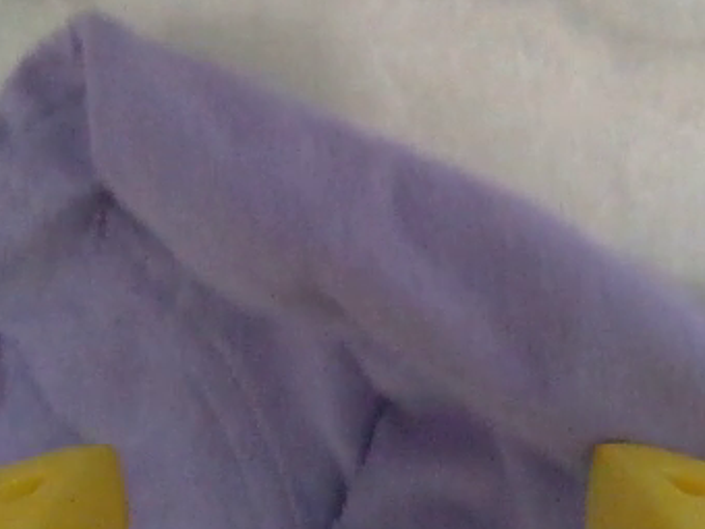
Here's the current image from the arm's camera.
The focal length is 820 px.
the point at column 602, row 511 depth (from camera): 3.6 in
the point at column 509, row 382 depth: 4.1 in
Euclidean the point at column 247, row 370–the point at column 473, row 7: 2.6 in
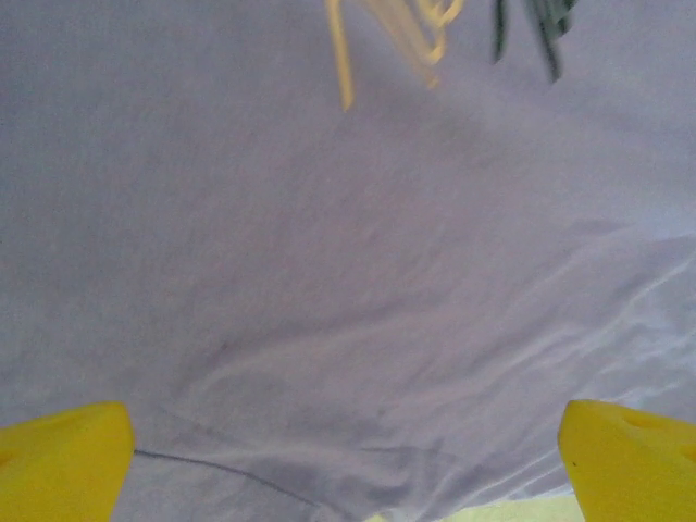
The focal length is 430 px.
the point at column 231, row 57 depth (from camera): 4.6 in
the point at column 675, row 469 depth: 2.5 in
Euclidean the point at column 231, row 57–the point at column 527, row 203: 4.9 in
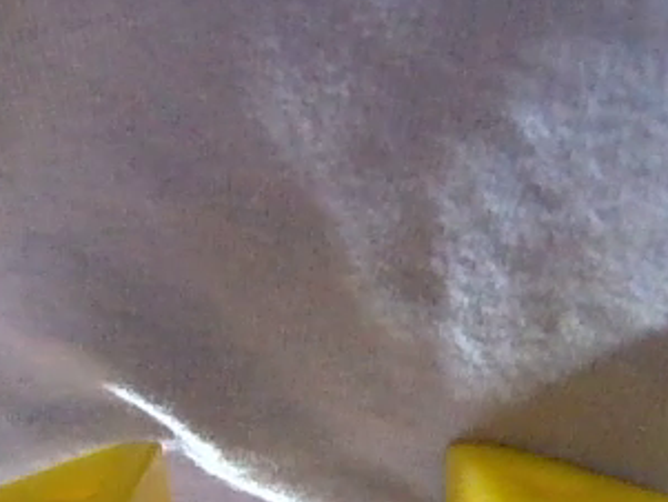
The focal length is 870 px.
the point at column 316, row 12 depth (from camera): 2.7 in
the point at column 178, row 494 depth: 4.6 in
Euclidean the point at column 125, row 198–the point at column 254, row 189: 0.6 in
